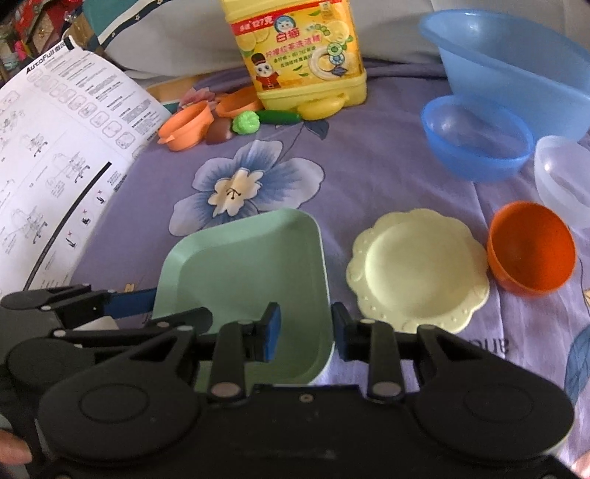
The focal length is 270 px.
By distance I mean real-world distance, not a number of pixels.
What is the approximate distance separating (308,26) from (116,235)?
0.35 metres

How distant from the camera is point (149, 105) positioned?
506mm

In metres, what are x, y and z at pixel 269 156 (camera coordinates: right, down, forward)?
(-0.041, -0.099, 0.298)

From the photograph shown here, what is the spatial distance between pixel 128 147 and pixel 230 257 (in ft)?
1.48

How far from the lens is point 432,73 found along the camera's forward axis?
31.9cm

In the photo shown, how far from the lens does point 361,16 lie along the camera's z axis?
12.15 inches

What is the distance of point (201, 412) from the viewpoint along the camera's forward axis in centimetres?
4.7

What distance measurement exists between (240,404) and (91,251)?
39.2 centimetres

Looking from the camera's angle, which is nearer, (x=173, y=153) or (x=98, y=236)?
(x=98, y=236)

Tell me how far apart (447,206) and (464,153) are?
0.148 ft

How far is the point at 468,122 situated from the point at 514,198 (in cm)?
9.5

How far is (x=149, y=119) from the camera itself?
50.0 centimetres

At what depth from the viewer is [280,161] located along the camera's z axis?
0.934ft

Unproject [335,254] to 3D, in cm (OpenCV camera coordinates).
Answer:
(2.1, 0.8, 19.3)

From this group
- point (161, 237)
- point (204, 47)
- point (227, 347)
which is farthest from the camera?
point (204, 47)

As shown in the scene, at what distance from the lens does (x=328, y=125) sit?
0.30 meters

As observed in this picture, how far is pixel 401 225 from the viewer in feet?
0.64

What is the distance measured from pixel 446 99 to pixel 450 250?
0.494ft

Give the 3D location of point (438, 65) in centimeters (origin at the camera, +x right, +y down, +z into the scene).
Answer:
(20.1, -26.9, 31.3)

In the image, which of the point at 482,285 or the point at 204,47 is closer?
the point at 482,285

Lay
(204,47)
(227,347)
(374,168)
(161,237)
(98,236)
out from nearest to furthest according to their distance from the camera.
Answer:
(227,347), (374,168), (161,237), (98,236), (204,47)

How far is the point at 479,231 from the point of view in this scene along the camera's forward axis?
0.572ft

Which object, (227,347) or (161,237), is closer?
(227,347)
